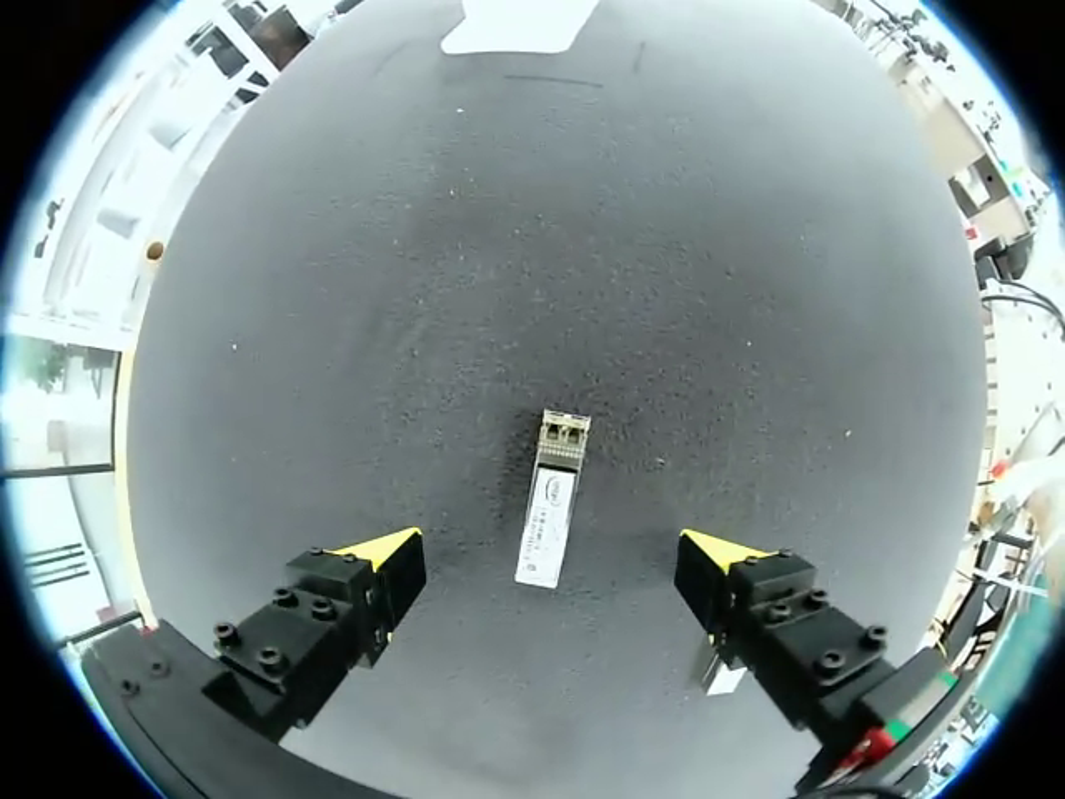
Measured across, the module at (553, 501) comes to 0.6 inches.
